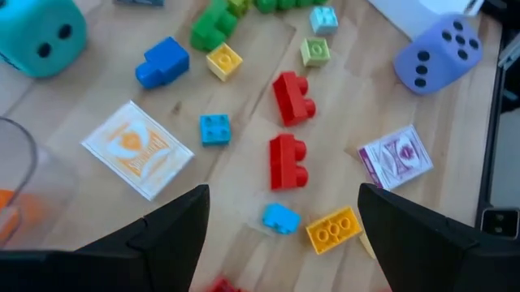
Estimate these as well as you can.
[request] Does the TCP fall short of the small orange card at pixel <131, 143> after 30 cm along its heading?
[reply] No.
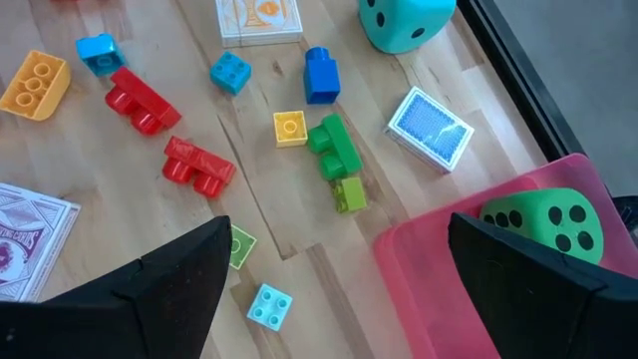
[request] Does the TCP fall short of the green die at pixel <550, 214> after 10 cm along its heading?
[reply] Yes.
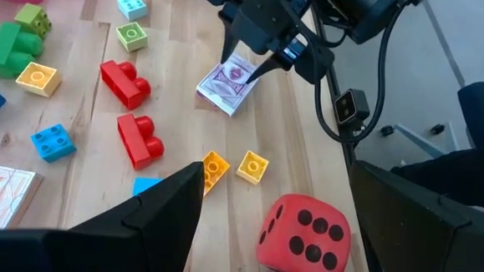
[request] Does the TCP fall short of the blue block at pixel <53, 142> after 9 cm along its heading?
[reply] Yes.
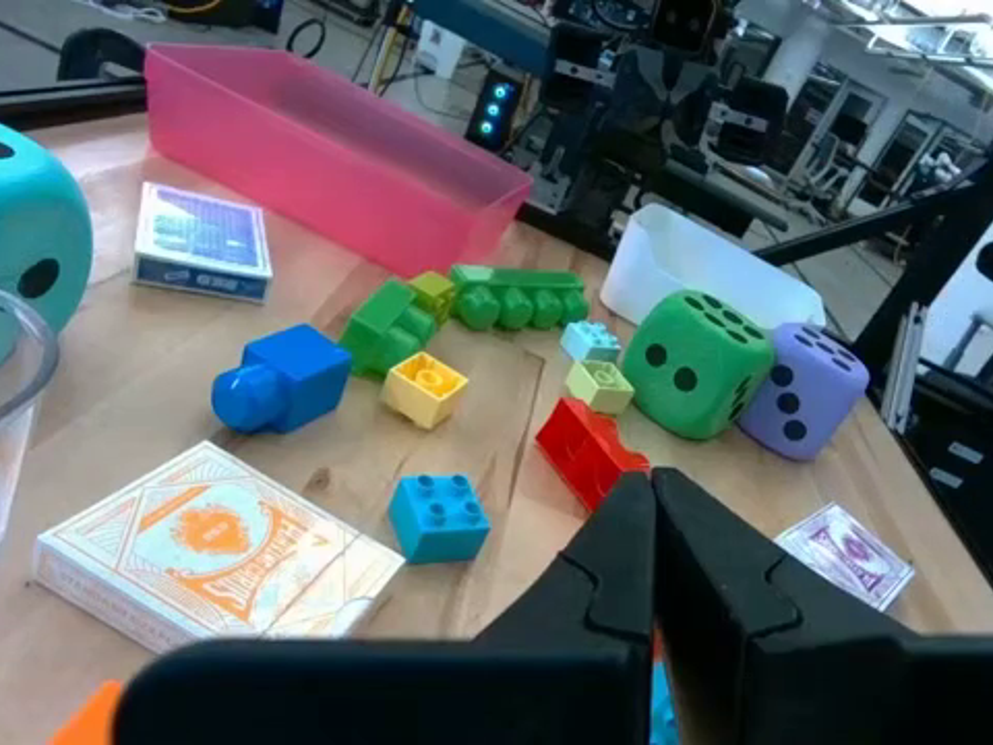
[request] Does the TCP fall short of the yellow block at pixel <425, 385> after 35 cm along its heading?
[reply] No.
